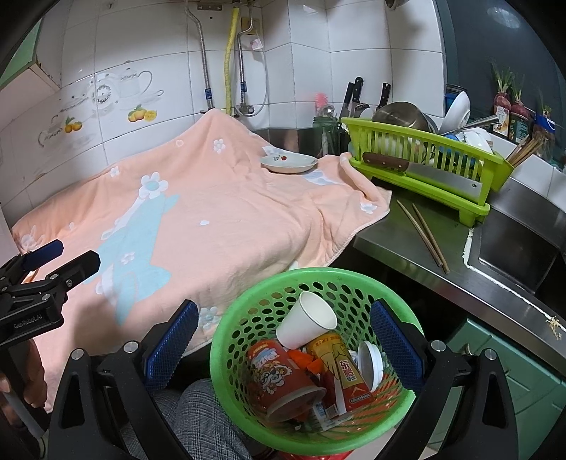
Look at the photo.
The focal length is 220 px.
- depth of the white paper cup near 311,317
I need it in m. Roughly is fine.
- 0.29m
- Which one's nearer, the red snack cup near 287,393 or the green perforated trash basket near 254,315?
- the red snack cup
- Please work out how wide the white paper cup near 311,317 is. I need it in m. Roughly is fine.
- 0.06m
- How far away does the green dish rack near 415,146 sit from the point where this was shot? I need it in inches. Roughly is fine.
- 15in
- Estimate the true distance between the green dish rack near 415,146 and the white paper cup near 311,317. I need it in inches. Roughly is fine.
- 16in
